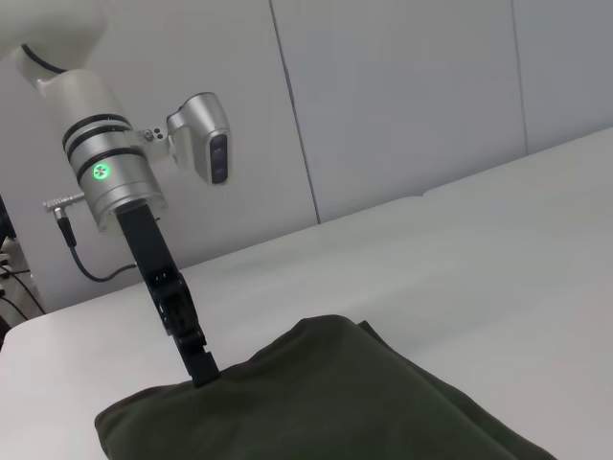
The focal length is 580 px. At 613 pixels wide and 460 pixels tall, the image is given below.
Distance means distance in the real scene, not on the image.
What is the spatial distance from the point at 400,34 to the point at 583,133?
1.276 feet

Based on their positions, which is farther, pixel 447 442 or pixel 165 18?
pixel 165 18

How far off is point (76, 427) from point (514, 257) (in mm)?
432

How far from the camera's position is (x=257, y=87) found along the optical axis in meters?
0.816

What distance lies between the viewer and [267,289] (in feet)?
2.167

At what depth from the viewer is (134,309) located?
2.288ft

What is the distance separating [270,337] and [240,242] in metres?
0.332

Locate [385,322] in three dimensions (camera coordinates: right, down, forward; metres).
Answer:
(0.066, 0.081, 0.518)

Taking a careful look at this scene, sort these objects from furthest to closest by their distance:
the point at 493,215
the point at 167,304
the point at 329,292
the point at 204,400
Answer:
the point at 493,215 > the point at 329,292 > the point at 204,400 > the point at 167,304

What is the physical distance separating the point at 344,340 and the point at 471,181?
0.503 metres

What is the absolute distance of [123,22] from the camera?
2.437 feet

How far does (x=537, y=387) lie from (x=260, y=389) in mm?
197

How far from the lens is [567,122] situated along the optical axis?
0.997 meters

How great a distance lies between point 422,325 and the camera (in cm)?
49.6

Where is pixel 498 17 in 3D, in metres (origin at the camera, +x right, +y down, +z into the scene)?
(0.290, -0.334, 0.912)

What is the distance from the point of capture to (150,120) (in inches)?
30.71

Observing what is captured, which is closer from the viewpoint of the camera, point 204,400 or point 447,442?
point 447,442

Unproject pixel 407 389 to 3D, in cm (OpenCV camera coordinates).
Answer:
(6.6, 11.0, 40.6)

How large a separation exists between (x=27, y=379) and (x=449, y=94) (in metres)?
0.700

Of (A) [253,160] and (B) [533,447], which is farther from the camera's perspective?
(A) [253,160]

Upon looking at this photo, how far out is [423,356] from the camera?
0.450m

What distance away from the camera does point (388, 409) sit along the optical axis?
390 millimetres

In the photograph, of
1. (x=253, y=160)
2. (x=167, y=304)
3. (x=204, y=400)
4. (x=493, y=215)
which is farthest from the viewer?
(x=253, y=160)
